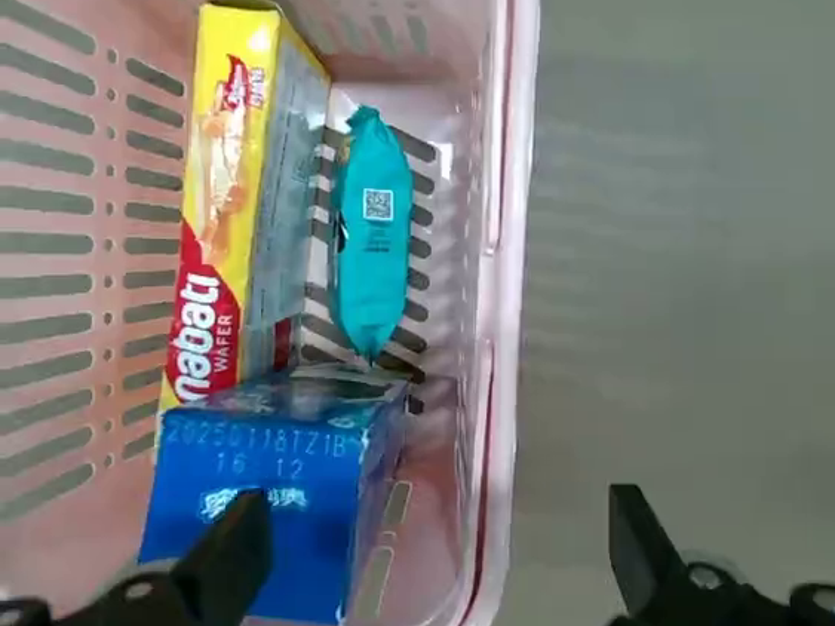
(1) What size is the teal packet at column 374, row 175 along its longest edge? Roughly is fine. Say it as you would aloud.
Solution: one hundred nineteen millimetres
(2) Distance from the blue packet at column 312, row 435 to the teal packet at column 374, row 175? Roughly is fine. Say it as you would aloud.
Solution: one hundred fifty-three millimetres
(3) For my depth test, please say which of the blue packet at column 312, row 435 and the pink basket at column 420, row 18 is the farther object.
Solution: the pink basket
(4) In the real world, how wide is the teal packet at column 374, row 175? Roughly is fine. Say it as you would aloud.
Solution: thirty-eight millimetres
